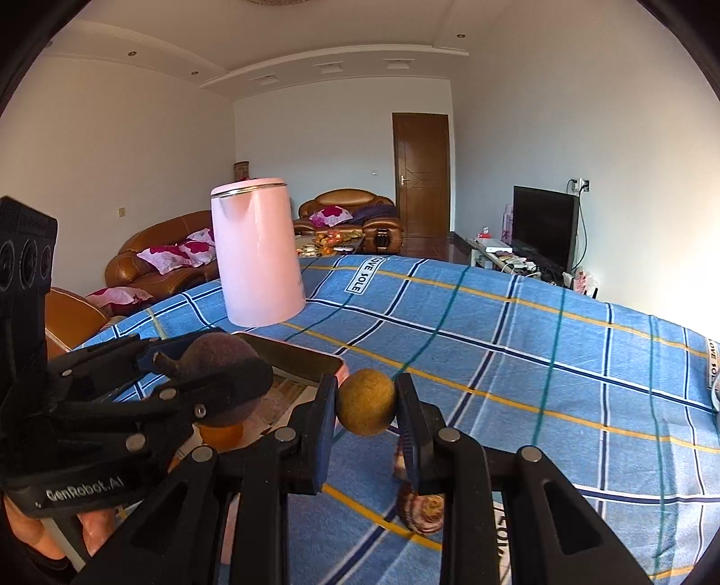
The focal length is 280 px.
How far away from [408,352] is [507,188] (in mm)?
2569

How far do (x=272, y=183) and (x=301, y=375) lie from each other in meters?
0.260

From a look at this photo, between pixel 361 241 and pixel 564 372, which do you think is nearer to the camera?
pixel 564 372

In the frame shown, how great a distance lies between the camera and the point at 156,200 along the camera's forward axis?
2318 millimetres

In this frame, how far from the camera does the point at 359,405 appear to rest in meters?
0.101

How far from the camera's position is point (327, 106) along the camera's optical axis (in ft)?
11.122

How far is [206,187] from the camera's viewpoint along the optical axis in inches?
124.13

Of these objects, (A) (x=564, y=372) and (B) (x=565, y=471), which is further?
(A) (x=564, y=372)

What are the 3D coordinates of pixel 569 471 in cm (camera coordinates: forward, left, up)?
(14.8, -16.8, -13.1)

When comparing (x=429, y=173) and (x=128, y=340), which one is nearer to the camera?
(x=128, y=340)

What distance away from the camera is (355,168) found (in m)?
3.836

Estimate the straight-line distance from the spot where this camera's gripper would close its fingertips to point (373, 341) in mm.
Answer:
216

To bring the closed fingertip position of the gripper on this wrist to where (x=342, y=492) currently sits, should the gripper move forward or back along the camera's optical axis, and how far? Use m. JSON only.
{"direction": "forward", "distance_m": 0.038}

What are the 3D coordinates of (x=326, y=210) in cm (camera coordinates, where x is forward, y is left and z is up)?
(342.4, 47.6, 128.9)

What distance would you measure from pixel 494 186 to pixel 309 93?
10.293ft

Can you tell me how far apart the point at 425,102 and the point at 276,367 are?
4.594 metres

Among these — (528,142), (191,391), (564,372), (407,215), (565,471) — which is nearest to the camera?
(191,391)

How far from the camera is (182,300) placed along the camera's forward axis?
423mm

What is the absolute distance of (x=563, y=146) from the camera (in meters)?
1.188

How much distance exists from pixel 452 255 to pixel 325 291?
3.362 m

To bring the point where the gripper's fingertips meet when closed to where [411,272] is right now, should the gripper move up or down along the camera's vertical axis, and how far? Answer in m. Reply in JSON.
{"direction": "up", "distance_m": 0.095}

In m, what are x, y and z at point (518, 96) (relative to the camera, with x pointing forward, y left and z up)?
(1.508, -1.296, 1.787)

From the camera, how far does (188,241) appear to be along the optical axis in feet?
7.674

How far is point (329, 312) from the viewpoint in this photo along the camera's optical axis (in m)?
0.422

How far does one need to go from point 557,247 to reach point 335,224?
259.5cm

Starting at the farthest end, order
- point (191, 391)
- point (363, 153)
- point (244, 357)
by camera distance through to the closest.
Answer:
point (363, 153) > point (244, 357) > point (191, 391)

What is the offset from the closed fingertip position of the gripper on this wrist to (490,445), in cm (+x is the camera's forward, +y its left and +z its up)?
(6.2, -10.4, -7.5)
